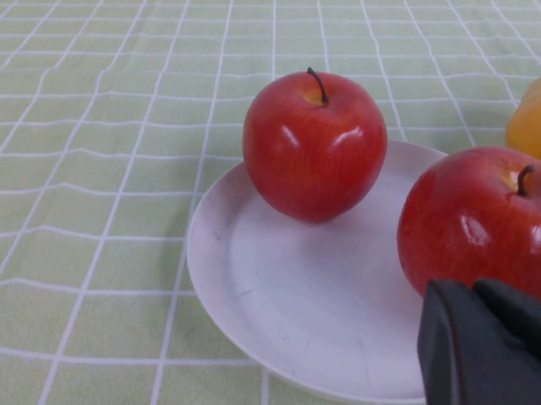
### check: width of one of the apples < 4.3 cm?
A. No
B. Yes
A. No

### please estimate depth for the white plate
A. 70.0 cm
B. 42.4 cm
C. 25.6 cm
C. 25.6 cm

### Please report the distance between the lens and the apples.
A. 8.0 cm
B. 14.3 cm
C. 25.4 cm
C. 25.4 cm

